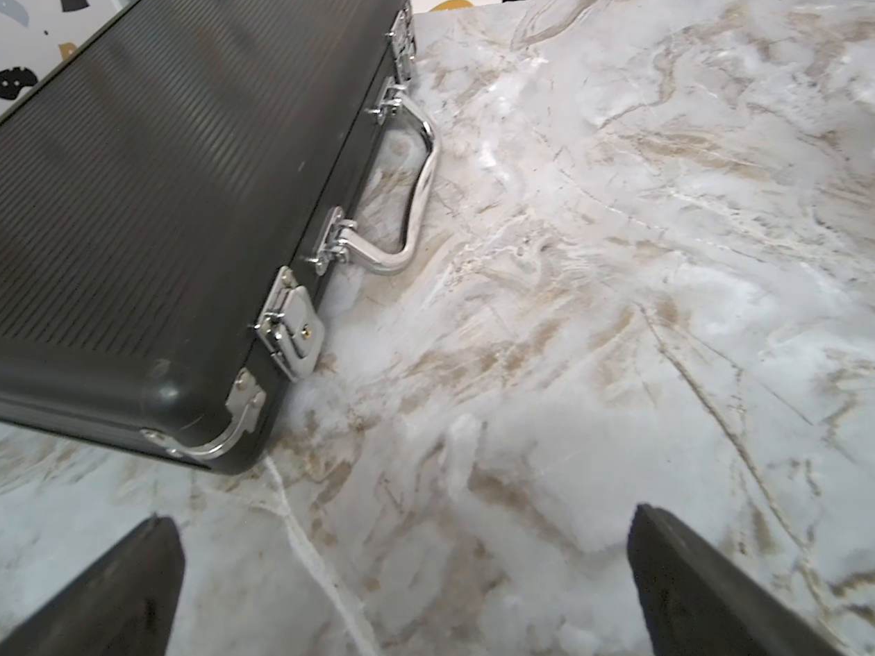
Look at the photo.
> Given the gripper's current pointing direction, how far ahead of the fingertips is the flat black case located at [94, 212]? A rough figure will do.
Around 12 centimeters forward.
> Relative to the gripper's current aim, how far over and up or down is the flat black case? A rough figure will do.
Just 13 centimeters left and 2 centimeters up.
